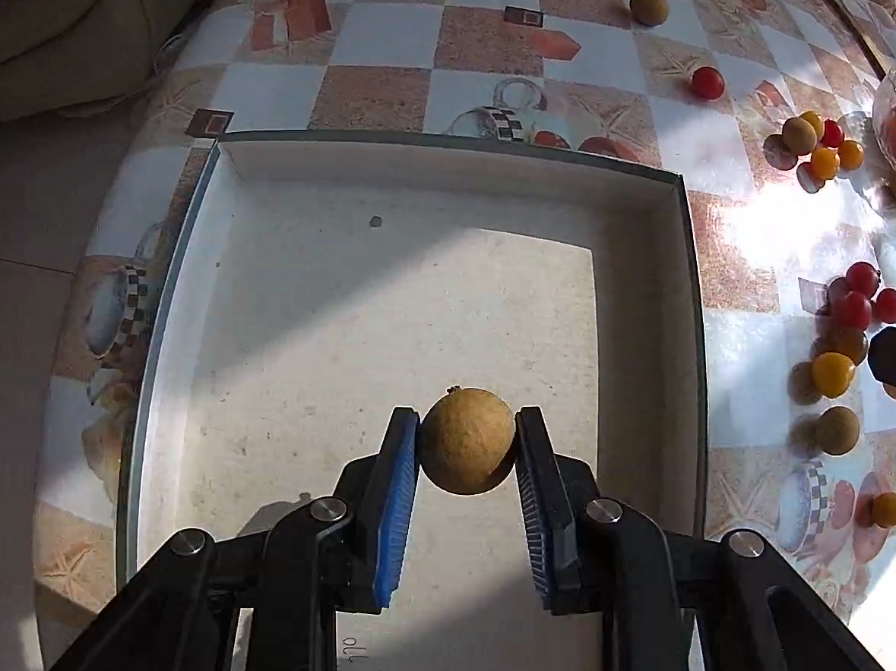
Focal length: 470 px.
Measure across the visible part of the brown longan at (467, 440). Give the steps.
Physical size ≈ 2.7 cm
Edge pixels: (465, 495), (469, 387)
Size in the image = √((469 - 465)² + (495 - 387)²) = 108 px
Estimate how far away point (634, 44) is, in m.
0.265
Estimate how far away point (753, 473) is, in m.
0.179
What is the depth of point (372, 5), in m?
0.265
